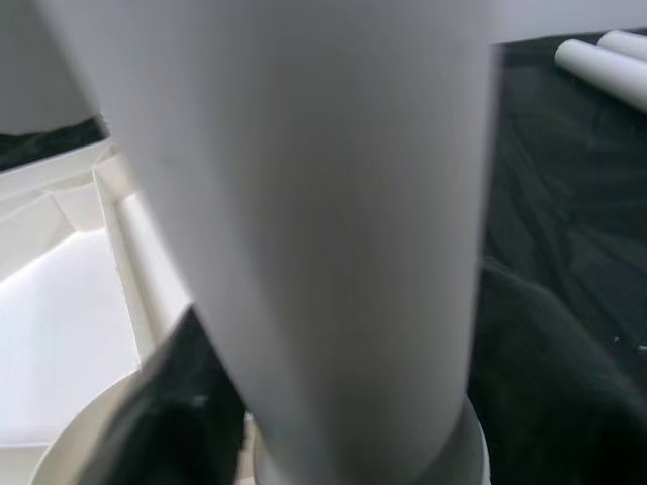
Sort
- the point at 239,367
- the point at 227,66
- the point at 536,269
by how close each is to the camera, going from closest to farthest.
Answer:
the point at 227,66 < the point at 239,367 < the point at 536,269

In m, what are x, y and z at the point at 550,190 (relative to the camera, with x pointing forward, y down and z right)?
(0.322, -0.037, 0.180)

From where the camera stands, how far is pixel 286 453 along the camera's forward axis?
6.6 cm

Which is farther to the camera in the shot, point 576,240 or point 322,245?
point 576,240

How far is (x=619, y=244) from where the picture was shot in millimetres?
263

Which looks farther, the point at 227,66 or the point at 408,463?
the point at 408,463

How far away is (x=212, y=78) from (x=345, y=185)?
18 mm

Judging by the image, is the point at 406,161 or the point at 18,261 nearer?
the point at 406,161

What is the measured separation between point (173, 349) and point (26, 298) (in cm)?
29.8

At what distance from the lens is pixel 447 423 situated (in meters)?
0.060

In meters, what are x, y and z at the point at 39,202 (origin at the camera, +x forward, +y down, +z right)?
(0.317, -0.027, -0.220)

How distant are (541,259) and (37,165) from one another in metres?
0.367

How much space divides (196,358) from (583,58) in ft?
1.836

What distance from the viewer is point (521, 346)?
0.204ft

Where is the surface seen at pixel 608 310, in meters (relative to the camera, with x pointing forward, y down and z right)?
(0.219, 0.040, 0.154)

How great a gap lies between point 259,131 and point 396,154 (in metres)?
0.016

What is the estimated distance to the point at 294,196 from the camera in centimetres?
4.7

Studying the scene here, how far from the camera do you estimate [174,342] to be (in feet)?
0.218

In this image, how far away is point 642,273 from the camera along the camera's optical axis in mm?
240

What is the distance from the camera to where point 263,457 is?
71 millimetres

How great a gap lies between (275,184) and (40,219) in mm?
351

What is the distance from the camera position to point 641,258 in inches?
9.86

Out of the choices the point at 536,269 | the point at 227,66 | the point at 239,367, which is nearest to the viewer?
the point at 227,66
